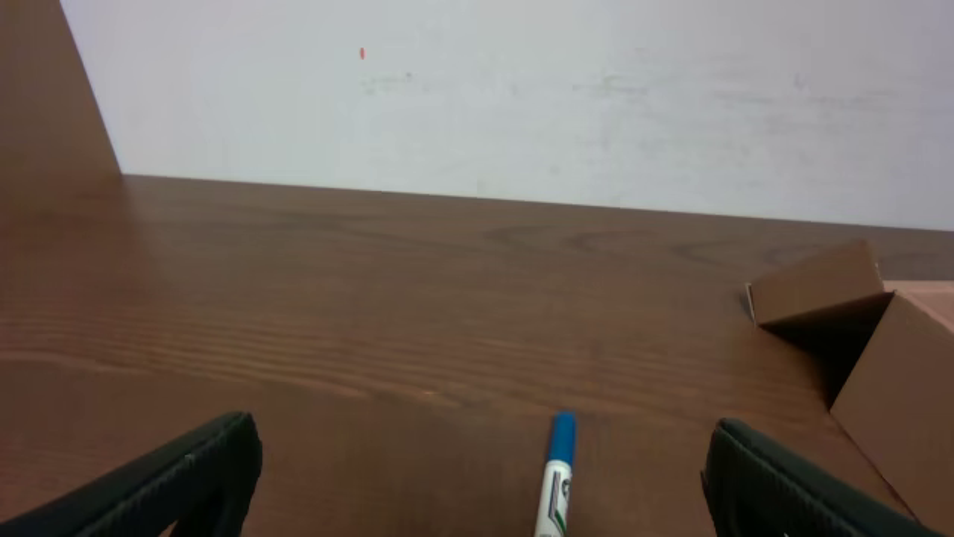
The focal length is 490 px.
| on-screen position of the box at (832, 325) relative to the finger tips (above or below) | Above |
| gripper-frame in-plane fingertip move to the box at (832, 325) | Right by 10.4 inches / down by 4.9 inches |
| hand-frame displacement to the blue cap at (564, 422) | Right by 2.1 inches / down by 5.9 inches / forward by 6.3 inches |
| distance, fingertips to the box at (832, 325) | 14.7 inches |
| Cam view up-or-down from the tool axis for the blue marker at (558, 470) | Down |
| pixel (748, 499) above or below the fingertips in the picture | Below |
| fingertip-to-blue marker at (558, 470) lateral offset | Right by 1.7 inches |
